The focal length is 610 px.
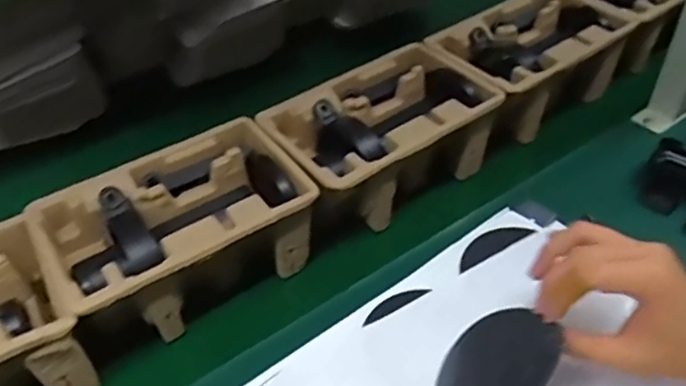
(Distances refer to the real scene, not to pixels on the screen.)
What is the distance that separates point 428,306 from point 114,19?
0.591 meters

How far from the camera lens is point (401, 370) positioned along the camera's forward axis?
422 mm

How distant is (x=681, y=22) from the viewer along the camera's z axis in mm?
735

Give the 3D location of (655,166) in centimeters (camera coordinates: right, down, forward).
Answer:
(33.4, -2.8, 65.0)

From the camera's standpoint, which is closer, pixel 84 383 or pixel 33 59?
pixel 84 383

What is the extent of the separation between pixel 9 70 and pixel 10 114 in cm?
5.4

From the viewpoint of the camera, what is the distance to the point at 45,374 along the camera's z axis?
487mm

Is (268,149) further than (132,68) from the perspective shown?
No

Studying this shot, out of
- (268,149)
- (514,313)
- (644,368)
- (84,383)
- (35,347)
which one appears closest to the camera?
(644,368)

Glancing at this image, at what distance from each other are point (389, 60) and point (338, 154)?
0.503 ft

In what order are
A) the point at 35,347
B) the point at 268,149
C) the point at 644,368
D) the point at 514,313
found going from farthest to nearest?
the point at 268,149 > the point at 35,347 > the point at 514,313 > the point at 644,368

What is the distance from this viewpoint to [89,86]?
0.774 m

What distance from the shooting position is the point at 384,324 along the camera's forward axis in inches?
17.49

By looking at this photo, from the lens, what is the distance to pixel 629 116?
29.48 inches

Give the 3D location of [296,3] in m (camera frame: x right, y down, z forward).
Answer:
(-0.069, -0.286, 0.935)

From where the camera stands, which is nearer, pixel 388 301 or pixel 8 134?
pixel 388 301

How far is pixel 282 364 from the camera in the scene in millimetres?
428

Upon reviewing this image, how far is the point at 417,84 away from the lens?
68.1 cm

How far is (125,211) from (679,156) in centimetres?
57.3

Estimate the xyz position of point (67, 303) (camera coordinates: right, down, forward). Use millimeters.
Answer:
(-211, 85, 474)

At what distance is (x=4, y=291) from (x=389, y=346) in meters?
0.330

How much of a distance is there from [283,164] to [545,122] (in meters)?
0.335

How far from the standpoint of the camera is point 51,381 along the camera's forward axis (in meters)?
0.494
